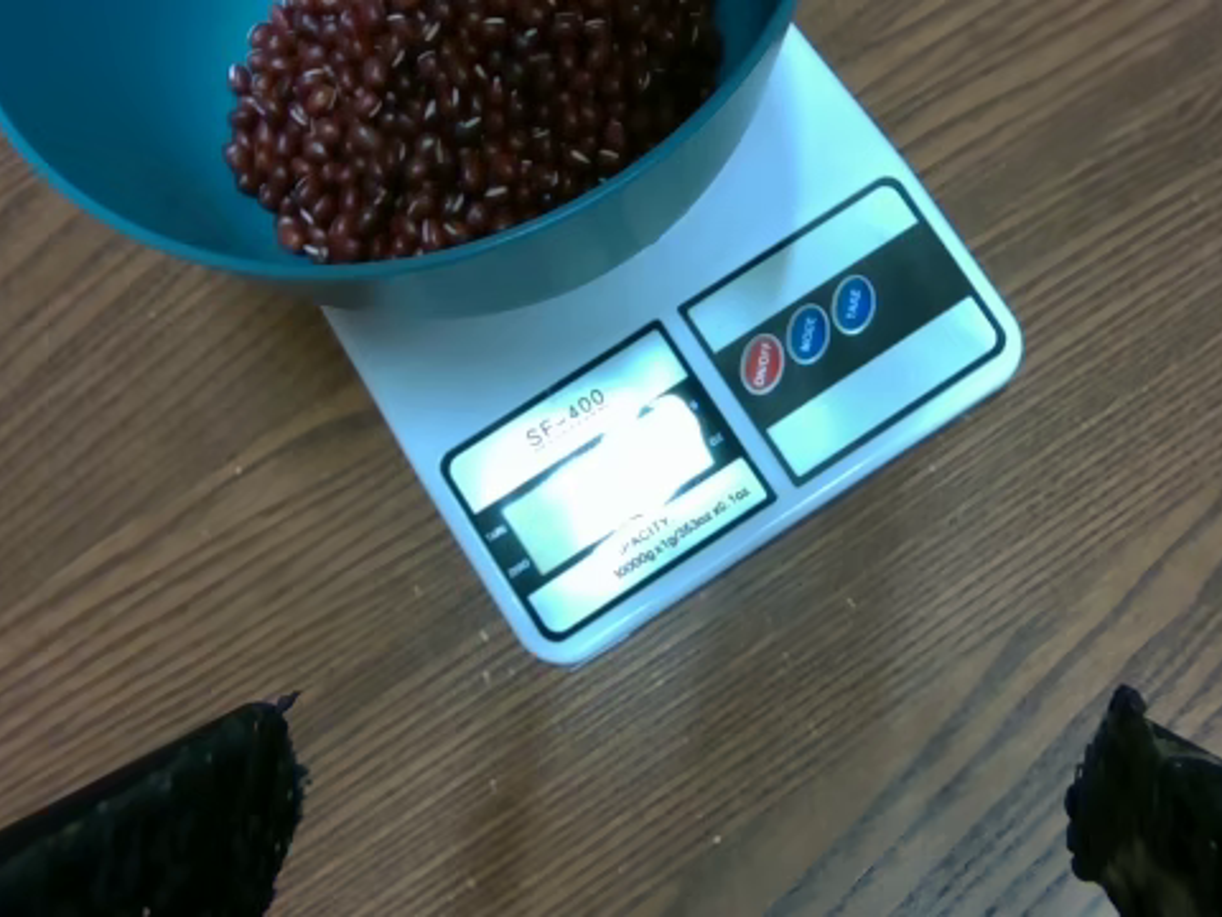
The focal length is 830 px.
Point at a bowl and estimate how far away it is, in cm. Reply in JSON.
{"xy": [98, 75], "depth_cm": 17.4}
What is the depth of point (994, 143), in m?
0.242
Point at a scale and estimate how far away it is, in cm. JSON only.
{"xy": [635, 421], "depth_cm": 21.2}
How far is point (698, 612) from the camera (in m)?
0.219
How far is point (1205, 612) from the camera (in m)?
0.212
